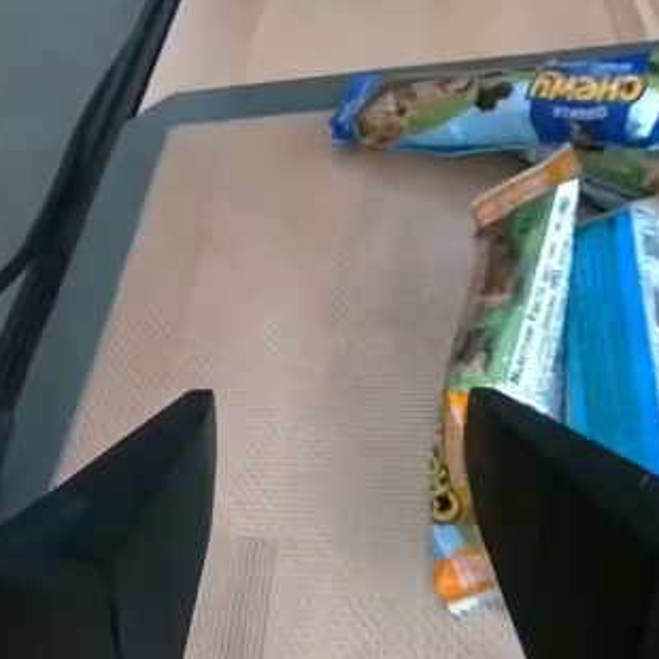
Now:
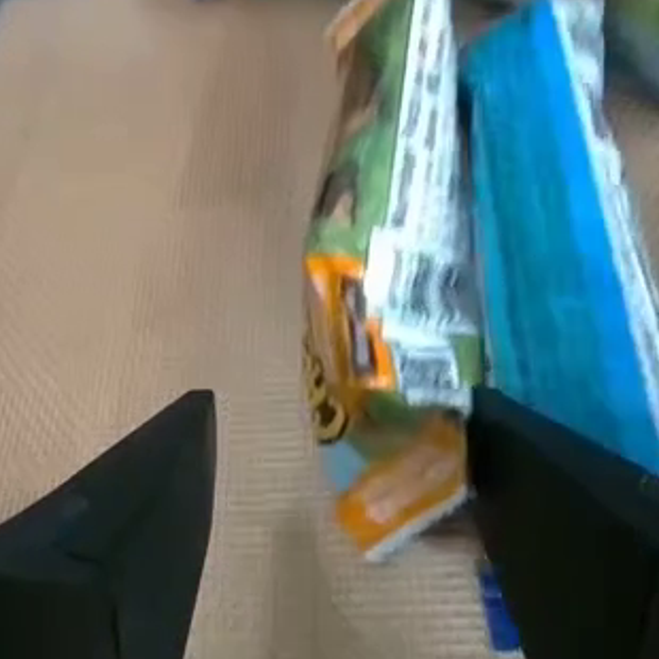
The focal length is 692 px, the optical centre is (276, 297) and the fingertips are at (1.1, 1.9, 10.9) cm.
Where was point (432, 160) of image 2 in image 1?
[546, 336]
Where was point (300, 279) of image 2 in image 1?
[436, 403]
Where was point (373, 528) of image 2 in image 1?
[457, 590]
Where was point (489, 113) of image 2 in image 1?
[580, 292]
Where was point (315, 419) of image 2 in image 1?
[434, 506]
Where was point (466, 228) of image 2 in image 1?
[561, 387]
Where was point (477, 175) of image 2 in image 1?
[570, 344]
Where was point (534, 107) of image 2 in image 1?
[613, 292]
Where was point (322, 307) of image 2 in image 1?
[455, 430]
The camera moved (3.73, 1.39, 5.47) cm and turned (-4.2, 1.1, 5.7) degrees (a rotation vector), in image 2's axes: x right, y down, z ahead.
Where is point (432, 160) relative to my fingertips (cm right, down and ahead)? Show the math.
In image 1: (546, 336)
Lens distortion: small
Without the rotation = (546, 336) rotated by (4.2, -1.1, -5.7) degrees = (531, 259)
Shift in x = 531 − 432 = 99 px
Pixels from centre = 531 − 276 = 255 px
Depth = (focal length × move right − pixels from centre × move ahead) ÷ shift = (692 × 3.73 − 255 × 5.47) ÷ 99 = (2581.16 − 1394.85) ÷ 99 = 1186.31 ÷ 99 = 12.0 cm
Right of the camera = (x − centre x) × depth ÷ focal length = (432 − 276) × 12.0 ÷ 692 = 2.7 cm
Down from the camera = (y − centre y) × depth ÷ focal length = (160 − 297) × 12.0 ÷ 692 = -2.4 cm
Offset = (right, down, depth) − fingertips = (2.7, -2.4, 12.0) − (1.1, 1.9, 10.9) = (1.6, -4.3, 1.1) cm
Between the fingers? no
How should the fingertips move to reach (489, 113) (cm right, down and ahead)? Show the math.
In image 1: (580, 292)
Lens distortion: small
Without the rotation = (580, 292) rotated by (4.2, -1.1, -5.7) degrees = (561, 212)
Shift in y = 212 − 113 = 99 px
Pixels from centre = 212 − 297 = -85 px
Depth = (focal length × move down − pixels from centre × move ahead) ÷ shift = (692 × 1.39 − (-85) × 5.47) ÷ 99 = (961.88 − (-464.95)) ÷ 99 = 1426.83 ÷ 99 = 14.4 cm
Right of the camera = (x − centre x) × depth ÷ focal length = (489 − 276) × 14.4 ÷ 692 = 4.4 cm
Down from the camera = (y − centre y) × depth ÷ focal length = (113 − 297) × 14.4 ÷ 692 = -3.8 cm
Offset = (right, down, depth) − fingertips = (4.4, -3.8, 14.4) − (1.1, 1.9, 10.9) = (3.3, -5.7, 3.5) cm
Between the fingers? no
